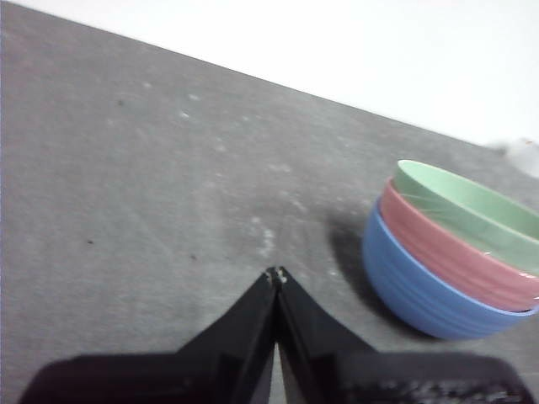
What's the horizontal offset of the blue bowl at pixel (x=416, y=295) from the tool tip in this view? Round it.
10 cm right

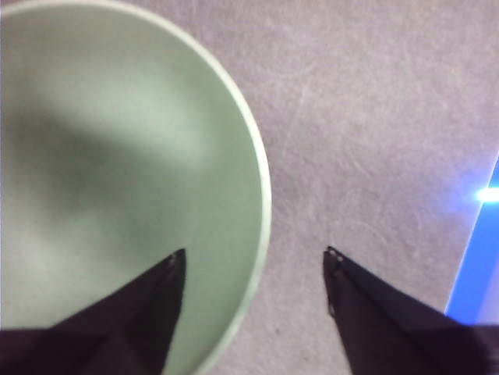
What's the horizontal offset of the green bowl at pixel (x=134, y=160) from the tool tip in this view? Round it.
7 cm left

